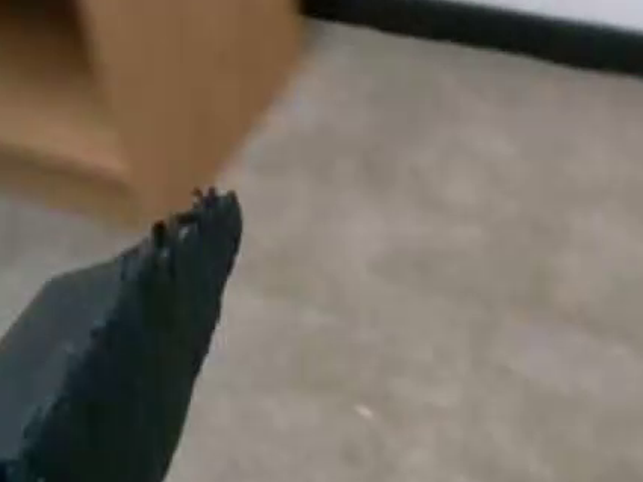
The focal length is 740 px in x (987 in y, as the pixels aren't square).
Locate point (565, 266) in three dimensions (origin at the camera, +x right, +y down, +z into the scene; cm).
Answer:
(23.6, 1.9, 68.8)

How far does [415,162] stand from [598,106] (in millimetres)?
231

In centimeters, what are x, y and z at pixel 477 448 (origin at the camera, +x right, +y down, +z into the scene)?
(12.5, 12.5, 58.1)

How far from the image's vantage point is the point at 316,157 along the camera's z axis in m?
0.860

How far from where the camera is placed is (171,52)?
78.1 cm

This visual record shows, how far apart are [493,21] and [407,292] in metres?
0.361

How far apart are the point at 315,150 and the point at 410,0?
226mm

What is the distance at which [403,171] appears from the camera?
0.819 metres

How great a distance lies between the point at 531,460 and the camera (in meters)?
0.565

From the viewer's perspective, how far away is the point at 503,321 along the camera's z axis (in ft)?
2.163

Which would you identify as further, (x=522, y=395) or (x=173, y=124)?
(x=173, y=124)

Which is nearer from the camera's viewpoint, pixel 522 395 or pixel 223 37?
pixel 522 395

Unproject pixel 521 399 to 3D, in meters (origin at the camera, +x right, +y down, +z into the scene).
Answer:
(0.167, 0.101, 0.602)

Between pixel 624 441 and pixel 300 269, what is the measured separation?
33.8 centimetres

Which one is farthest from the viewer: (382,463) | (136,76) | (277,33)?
(277,33)

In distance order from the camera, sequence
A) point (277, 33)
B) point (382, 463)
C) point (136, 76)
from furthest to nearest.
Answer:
point (277, 33) → point (136, 76) → point (382, 463)

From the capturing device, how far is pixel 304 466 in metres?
0.605

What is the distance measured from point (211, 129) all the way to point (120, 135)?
127 mm

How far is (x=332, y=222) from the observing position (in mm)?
784

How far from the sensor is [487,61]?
0.933 meters

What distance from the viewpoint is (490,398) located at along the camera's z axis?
2.001 ft

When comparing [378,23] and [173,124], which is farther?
[378,23]

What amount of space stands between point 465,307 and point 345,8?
0.460 metres
